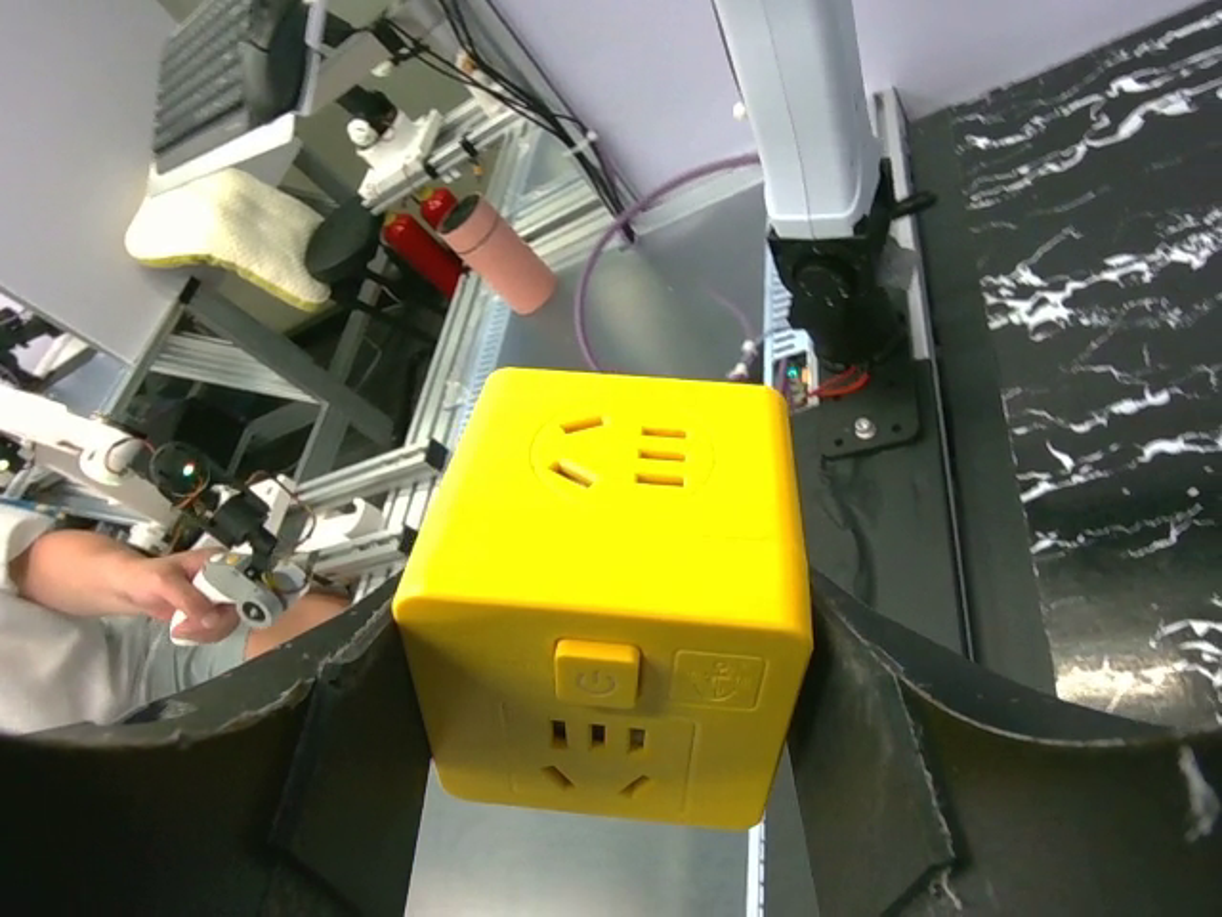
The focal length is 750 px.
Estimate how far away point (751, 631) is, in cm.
9.8
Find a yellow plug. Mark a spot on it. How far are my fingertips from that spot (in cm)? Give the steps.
Where the fingertips would meet: pixel (609, 564), depth ≈ 14.9 cm
Yellow plug: pixel (604, 602), depth ≈ 10.0 cm
Ahead = object depth - fingertip depth = 10.0 - 14.9 = -4.9 cm
Right of the fingertips ≈ 0.0 cm
Down from the fingertips ≈ -0.1 cm
Distance = √(ahead² + right² + down²) = √((-4.9)² + 0.0² + (-0.1)²) = 4.9 cm
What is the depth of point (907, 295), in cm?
57.0
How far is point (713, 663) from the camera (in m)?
0.10
